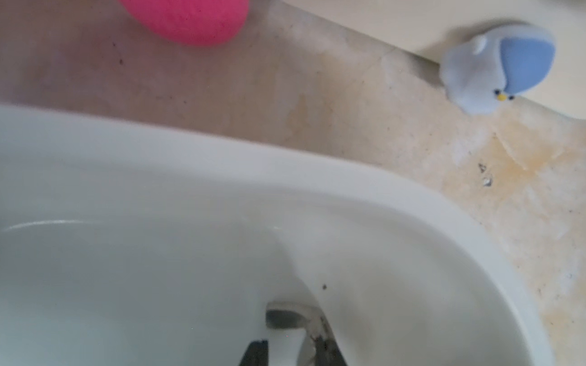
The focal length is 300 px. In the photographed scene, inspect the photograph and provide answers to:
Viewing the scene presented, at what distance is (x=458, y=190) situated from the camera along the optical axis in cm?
13.1

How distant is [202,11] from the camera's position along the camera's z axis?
0.266ft

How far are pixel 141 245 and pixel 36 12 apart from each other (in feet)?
0.245

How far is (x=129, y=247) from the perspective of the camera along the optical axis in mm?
98

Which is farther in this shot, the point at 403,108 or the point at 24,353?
the point at 403,108

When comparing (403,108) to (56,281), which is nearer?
(56,281)

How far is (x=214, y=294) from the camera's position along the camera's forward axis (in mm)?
104

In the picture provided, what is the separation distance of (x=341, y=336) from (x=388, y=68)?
3.94 inches

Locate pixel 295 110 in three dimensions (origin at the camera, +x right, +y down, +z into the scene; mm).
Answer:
(1, -25, 114)

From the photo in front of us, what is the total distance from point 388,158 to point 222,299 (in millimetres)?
81

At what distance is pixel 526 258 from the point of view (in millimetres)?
138

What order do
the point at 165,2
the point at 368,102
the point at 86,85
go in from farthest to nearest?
1. the point at 368,102
2. the point at 86,85
3. the point at 165,2

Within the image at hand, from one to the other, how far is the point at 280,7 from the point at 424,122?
0.073 metres

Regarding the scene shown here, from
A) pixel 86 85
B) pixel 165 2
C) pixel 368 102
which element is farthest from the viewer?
pixel 368 102

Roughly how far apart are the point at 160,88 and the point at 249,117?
3.1 centimetres

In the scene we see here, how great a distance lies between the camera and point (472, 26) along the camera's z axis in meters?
0.100

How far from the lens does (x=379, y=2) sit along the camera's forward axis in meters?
0.098

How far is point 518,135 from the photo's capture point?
13.9 cm

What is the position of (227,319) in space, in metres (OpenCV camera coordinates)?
(-0.022, 0.044, 0.104)

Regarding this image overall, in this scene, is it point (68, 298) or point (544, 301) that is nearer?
point (68, 298)

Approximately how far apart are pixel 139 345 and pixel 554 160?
19.1 centimetres

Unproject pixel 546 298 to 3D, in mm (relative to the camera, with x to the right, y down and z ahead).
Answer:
(120, 52, 140)

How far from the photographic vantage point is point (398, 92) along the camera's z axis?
0.409 feet
